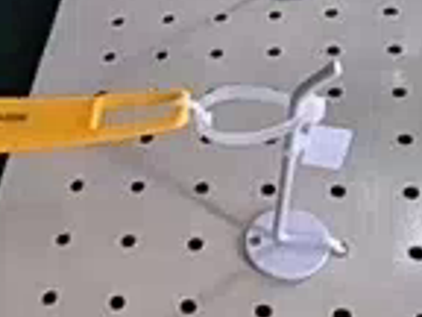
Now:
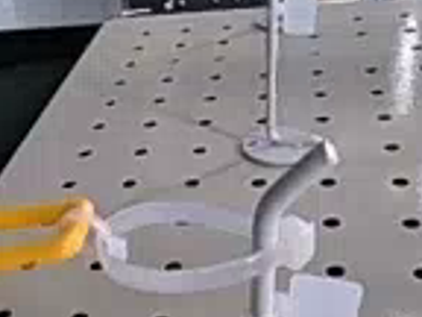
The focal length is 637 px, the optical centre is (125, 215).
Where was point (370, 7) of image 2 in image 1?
out of view
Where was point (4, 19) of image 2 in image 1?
out of view
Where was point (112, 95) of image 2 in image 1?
out of view
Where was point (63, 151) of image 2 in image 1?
out of view
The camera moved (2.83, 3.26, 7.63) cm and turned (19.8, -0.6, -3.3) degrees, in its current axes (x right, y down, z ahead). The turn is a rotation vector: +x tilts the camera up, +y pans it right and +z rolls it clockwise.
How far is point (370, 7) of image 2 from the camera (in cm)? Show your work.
In image 1: out of view, so can't triangulate
Depth by eye ≈ 43.7 cm
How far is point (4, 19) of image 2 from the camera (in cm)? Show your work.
In image 1: out of view, so can't triangulate
Depth by eye ≈ 297.9 cm
